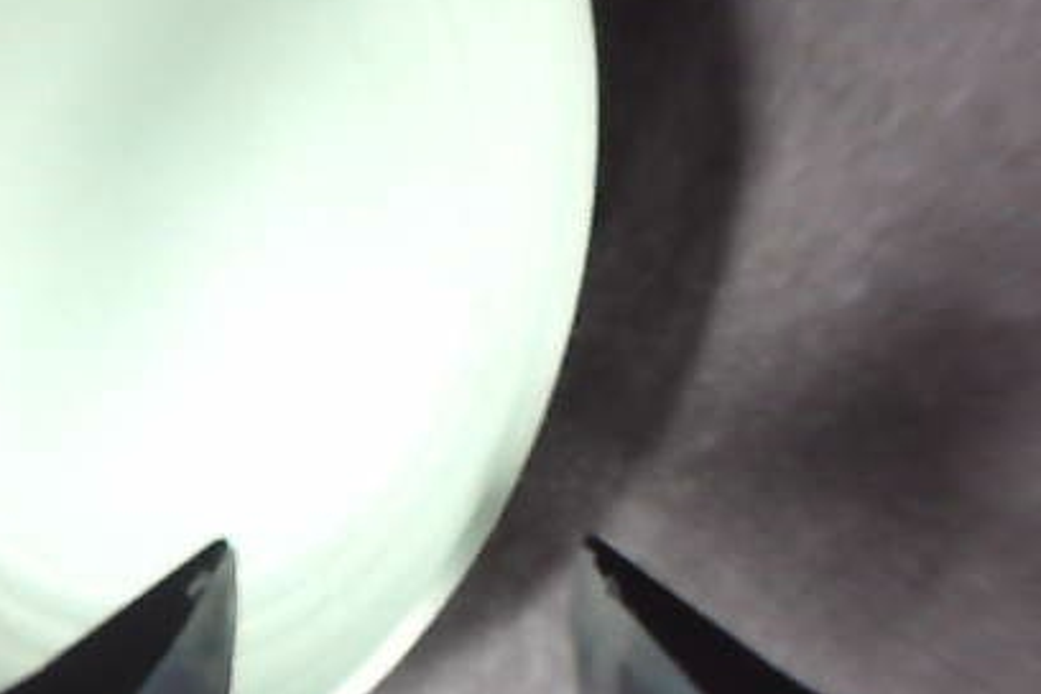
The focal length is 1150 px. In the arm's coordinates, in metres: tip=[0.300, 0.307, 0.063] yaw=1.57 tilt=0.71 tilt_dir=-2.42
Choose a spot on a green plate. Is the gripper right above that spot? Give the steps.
Green plate: pixel (136, 225)
Spot straight below the gripper: (584, 596)
Error right in the image ≈ -0.081 m
Error up in the image ≈ 0.061 m
Image right, in the arm's axes = (cos(yaw), sin(yaw)) = (cos(1.57), sin(1.57)) = (0.001, 1.000)
Image up, in the arm's axes = (-sin(yaw), cos(yaw)) = (-1.000, 0.001)
Move = error right × image right + error up × image up = -0.081 × (0.001, 1.000) + 0.061 × (-1.000, 0.001) = (-0.061, -0.081) m
Target = tip + move = (0.300, 0.307) + (-0.061, -0.081) = (0.239, 0.226) m
Distance to move = √((-0.061)² + (-0.081)²) = 0.101 m
Lined up (within 0.02 m)? 0.101 ≥ 0.02, so no
